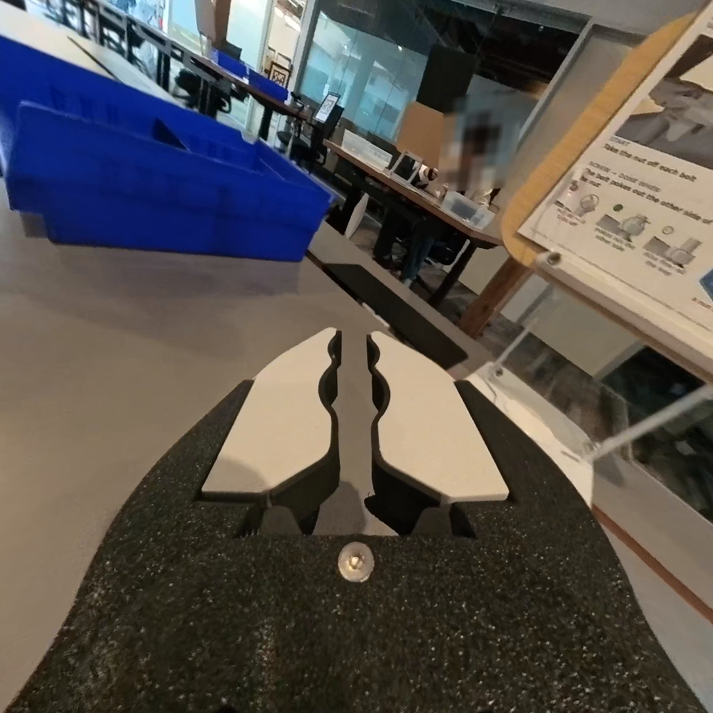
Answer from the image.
is the spot at 615,59 further away than 5m from cam
no
is the spot at 220,315 further away than 0.1m from cam
yes
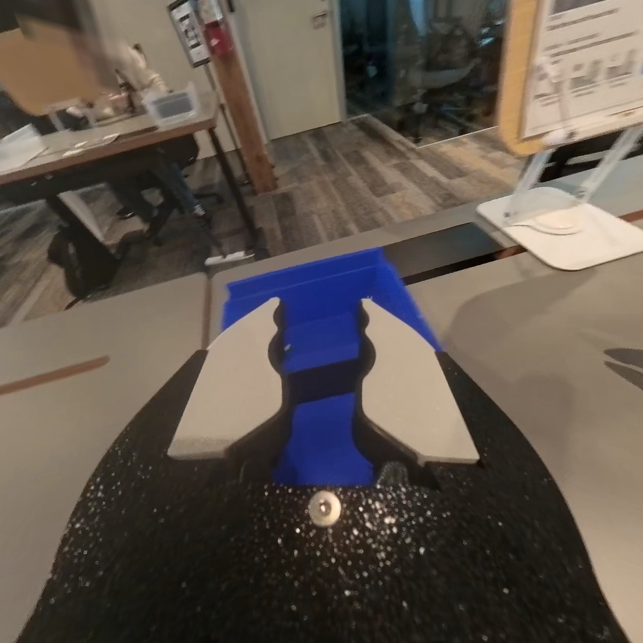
is the spot at 267,40 further away than 1m from cam
yes
is the spot at 111,565 further away than 0.02m from cam
yes
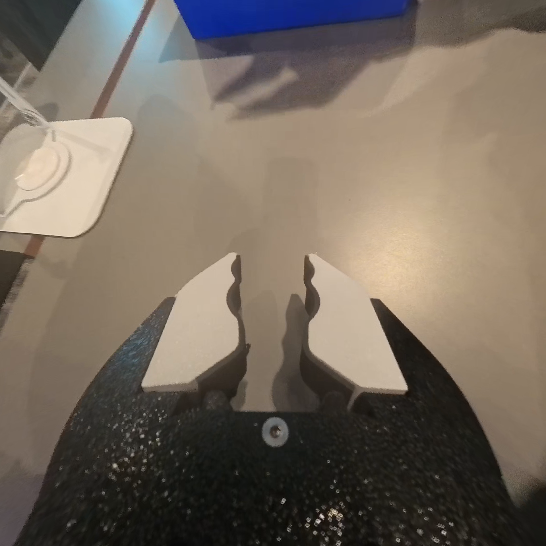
is the spot at 168,213 further away than 0.18m from cam
yes
is the spot at 365,162 further away than 0.3m from cam
no
